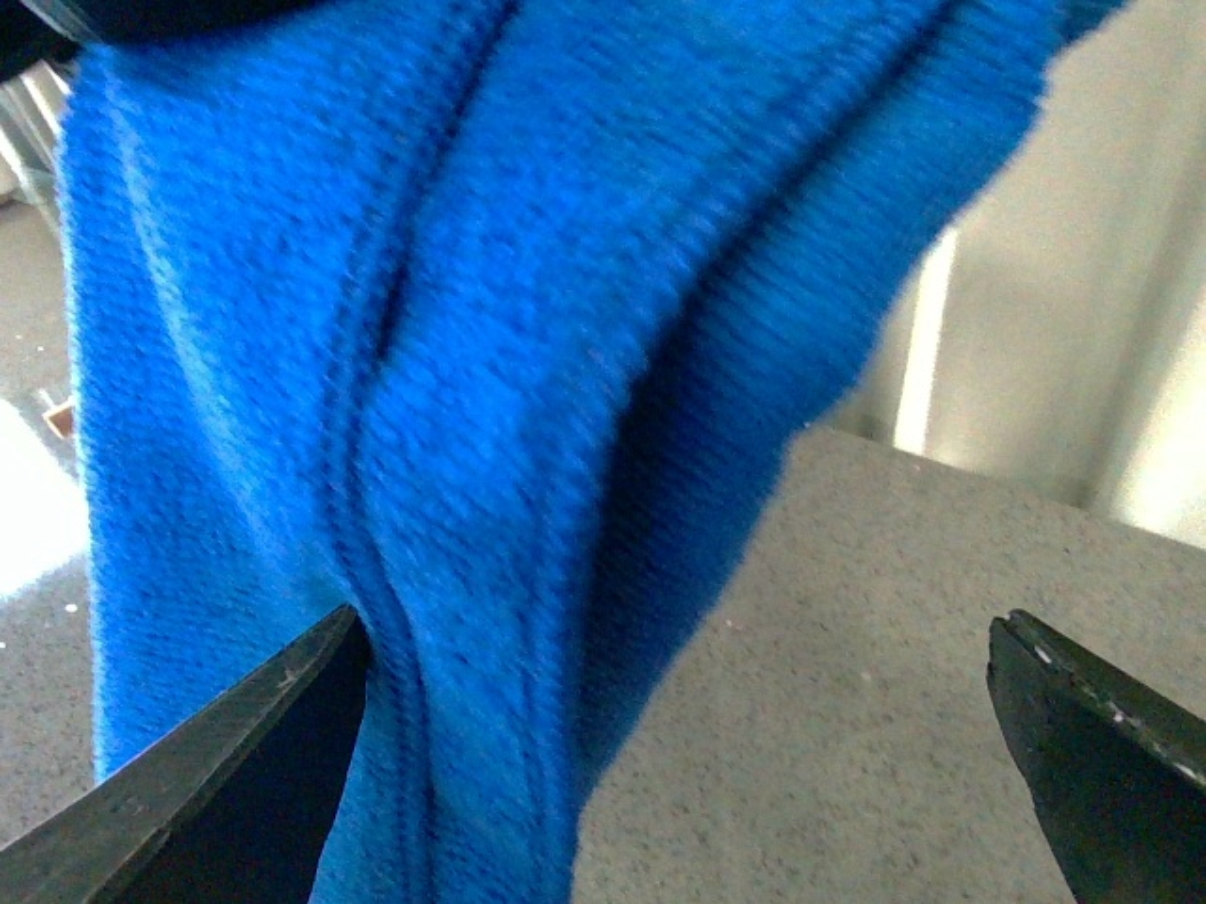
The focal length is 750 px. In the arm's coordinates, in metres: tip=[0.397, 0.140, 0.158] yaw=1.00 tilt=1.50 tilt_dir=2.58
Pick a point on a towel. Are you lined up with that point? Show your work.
Towel: pixel (473, 377)
Spot straight below the gripper: (661, 629)
Offset right in the picture: about -0.015 m
Offset up in the picture: about -0.005 m (as if seen from straight overhead; perspective puts the point's pixel above the landing spot)
Picture right, in the arm's axes = (cos(yaw), sin(yaw)) = (cos(1.00), sin(1.00)) = (0.540, 0.841)
Picture up, in the arm's axes = (-sin(yaw), cos(yaw)) = (-0.841, 0.540)
Move = offset right * picture right + offset up * picture up = -0.015 * (0.540, 0.841) + (-0.005) * (-0.841, 0.540) = (-0.004, -0.015) m
Target = tip + move = (0.397, 0.140) + (-0.004, -0.015) = (0.393, 0.125) m
Distance to move = sqrt((-0.004)^2 + (-0.015)^2) = 0.016 m
Lined up (within 0.02 m)? 0.016 < 0.02, so yes
